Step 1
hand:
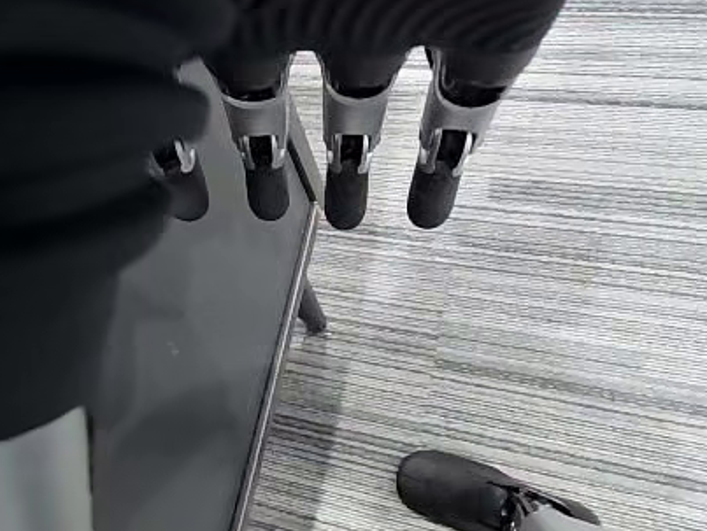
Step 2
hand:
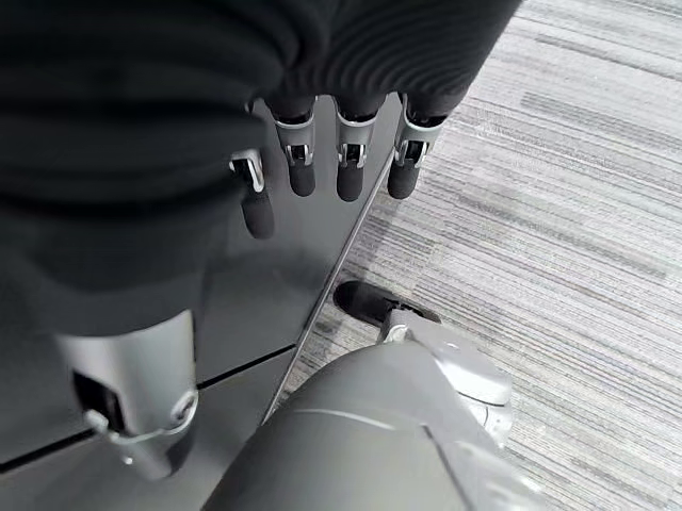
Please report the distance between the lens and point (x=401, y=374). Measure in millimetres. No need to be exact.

153

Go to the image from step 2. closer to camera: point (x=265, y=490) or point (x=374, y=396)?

point (x=265, y=490)

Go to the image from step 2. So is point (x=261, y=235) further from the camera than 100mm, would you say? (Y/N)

Y

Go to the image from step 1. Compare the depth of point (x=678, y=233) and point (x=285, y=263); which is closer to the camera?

point (x=285, y=263)

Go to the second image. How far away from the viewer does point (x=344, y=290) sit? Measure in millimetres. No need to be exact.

611

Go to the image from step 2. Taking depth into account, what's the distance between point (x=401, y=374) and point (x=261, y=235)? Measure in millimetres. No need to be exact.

99

